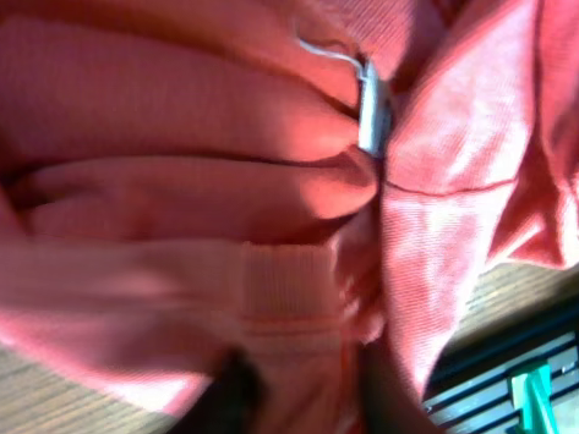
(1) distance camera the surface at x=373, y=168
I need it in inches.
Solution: 5.6
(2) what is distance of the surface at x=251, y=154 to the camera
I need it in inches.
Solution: 5.3
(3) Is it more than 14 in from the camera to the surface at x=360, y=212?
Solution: no
